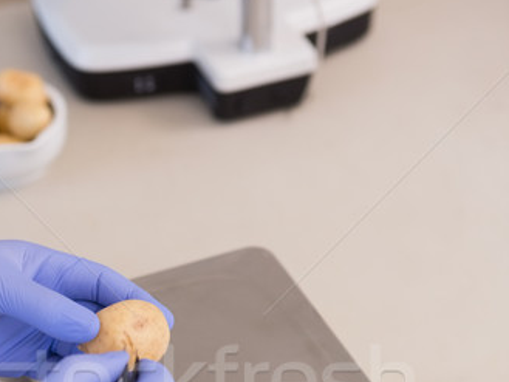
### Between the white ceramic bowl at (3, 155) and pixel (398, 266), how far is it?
1.1 ft

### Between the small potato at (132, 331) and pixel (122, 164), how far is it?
1.3 ft

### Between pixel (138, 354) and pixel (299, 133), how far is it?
1.5 ft

